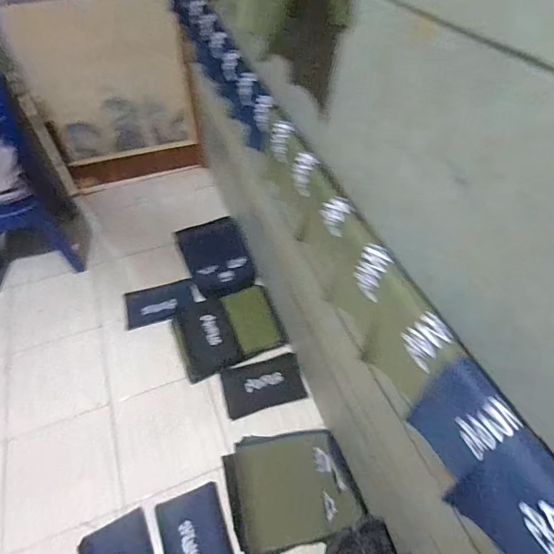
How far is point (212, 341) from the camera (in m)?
1.73
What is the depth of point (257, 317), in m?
1.79
